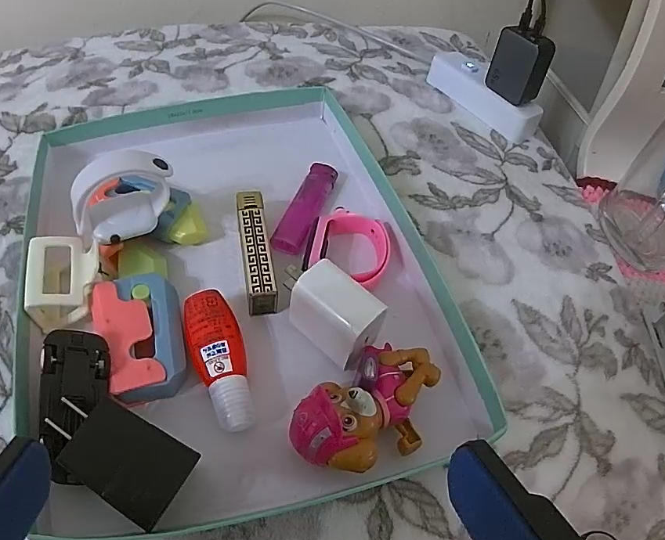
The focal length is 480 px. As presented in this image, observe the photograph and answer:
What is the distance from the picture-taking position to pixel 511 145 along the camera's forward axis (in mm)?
416

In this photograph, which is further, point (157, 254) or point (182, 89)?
point (182, 89)

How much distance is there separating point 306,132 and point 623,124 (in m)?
0.295

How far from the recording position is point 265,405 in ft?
0.777

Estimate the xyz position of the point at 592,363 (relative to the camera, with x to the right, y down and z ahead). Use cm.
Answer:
(17.4, 5.7, 28.2)

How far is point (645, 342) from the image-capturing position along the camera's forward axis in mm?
300

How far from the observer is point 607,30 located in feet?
1.923

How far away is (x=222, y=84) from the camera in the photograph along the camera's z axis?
0.421 m

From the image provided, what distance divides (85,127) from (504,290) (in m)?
0.326

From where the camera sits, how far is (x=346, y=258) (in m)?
0.303

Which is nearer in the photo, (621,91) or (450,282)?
(450,282)

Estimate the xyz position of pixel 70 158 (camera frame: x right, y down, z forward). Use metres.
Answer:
(-0.201, -0.091, 0.330)

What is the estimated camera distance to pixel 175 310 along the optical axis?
248mm

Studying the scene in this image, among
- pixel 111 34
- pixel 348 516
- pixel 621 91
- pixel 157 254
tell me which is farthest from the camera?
pixel 111 34

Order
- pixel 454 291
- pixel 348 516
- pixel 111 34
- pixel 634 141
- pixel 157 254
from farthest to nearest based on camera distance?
pixel 111 34 → pixel 634 141 → pixel 454 291 → pixel 157 254 → pixel 348 516

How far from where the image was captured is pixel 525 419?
25.3 centimetres

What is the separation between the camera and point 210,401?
234 millimetres

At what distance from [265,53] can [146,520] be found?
443 mm

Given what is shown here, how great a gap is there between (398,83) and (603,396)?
33.8 centimetres

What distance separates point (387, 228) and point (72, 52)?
1.373 feet

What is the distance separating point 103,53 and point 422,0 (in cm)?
39.6

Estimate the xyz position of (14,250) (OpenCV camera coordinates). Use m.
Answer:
(-0.217, -0.016, 0.279)

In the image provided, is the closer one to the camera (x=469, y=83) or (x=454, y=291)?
(x=454, y=291)
